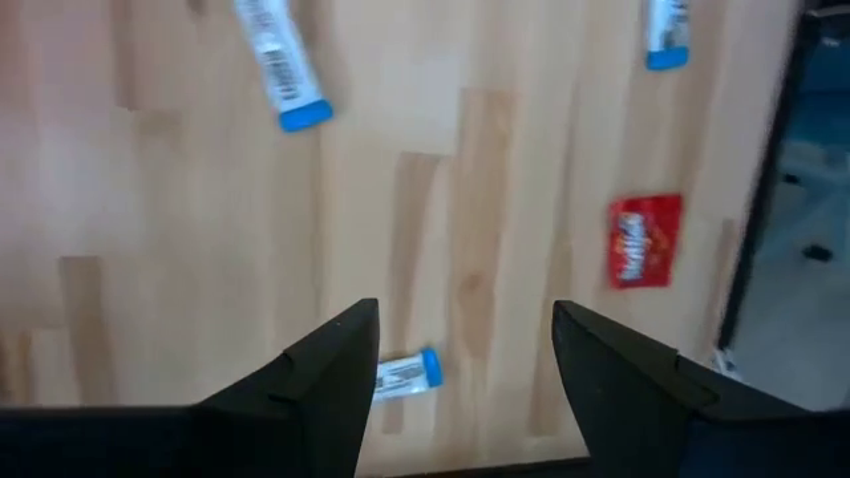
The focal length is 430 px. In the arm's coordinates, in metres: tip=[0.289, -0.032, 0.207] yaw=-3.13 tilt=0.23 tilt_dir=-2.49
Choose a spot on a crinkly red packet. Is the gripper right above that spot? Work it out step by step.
Crinkly red packet: pixel (644, 218)
Spot straight below the gripper: (387, 209)
Error right in the picture ≈ 0.212 m
Error up in the picture ≈ -0.012 m
Picture right, in the arm's axes = (cos(yaw), sin(yaw)) = (cos(-3.13), sin(-3.13)) = (-1.000, -0.012)
Picture up, in the arm's axes = (-sin(yaw), cos(yaw)) = (0.012, -1.000)
Move = error right × picture right + error up × picture up = 0.212 × (-1.000, -0.012) + (-0.012) × (0.012, -1.000) = (-0.212, 0.009) m
Goal = tip + move = (0.289, -0.032) + (-0.212, 0.009) = (0.077, -0.023) m
Length of the move = √((-0.212)² + 0.009²) = 0.212 m
Lined up (within 0.02 m)? 0.212 ≥ 0.02, so no
